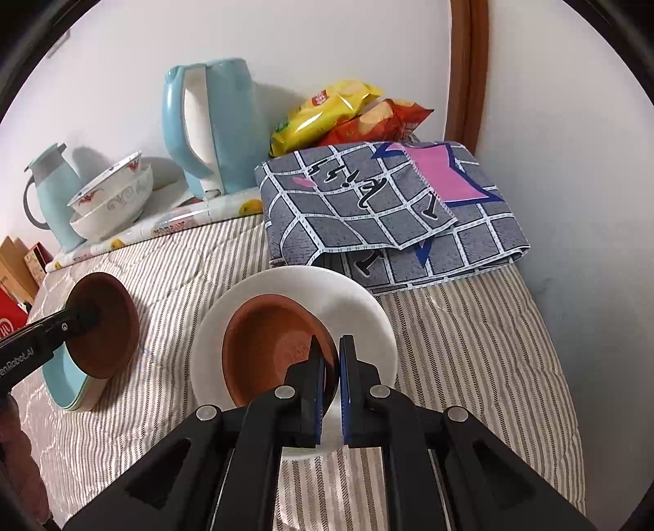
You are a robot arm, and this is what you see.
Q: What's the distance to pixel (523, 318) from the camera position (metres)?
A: Approximately 0.193 m.
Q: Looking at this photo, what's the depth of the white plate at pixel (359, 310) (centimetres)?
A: Approximately 15.5 cm.
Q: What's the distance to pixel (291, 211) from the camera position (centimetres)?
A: Approximately 20.0 cm.
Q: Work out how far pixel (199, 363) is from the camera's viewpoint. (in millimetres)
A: Approximately 131 mm.
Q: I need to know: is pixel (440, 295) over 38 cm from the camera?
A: No.
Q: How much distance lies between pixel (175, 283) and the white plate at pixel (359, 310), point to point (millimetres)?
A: Approximately 217 mm.
